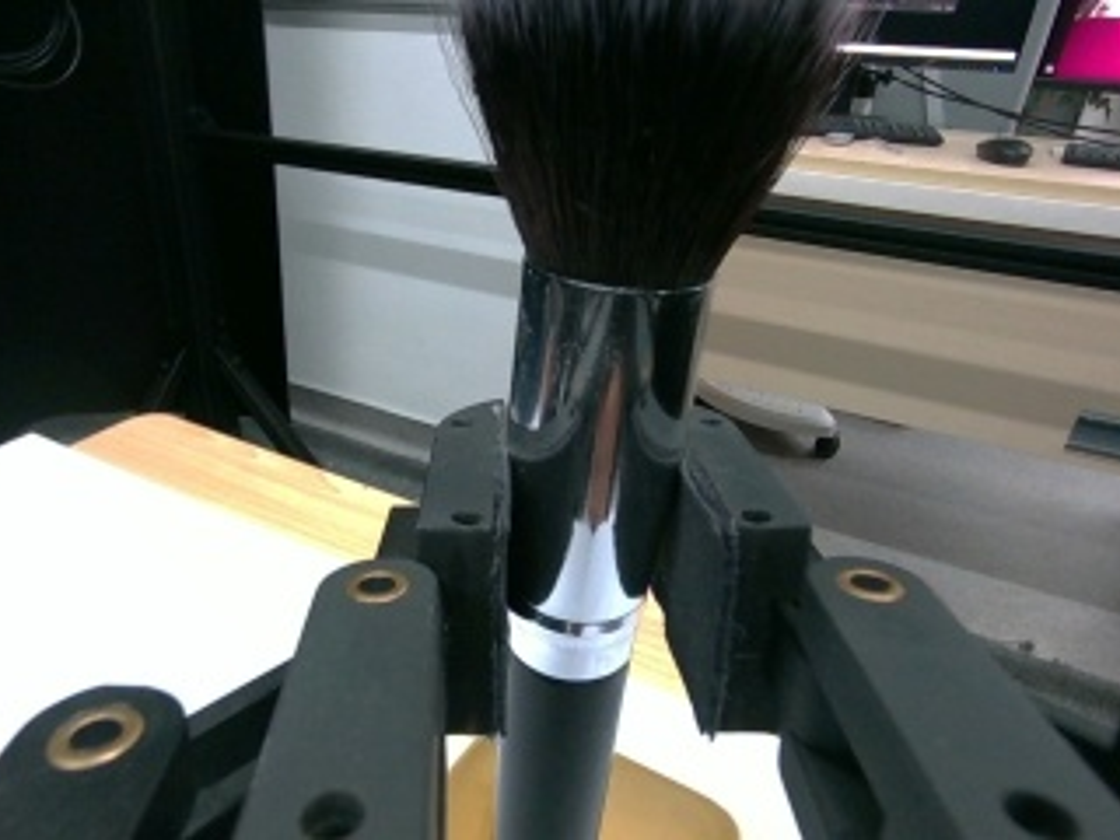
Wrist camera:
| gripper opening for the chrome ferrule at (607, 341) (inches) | 0.7 |
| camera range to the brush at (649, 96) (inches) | 2.5 |
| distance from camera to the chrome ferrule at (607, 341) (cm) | 7.7 |
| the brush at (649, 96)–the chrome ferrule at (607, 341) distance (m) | 0.024 |
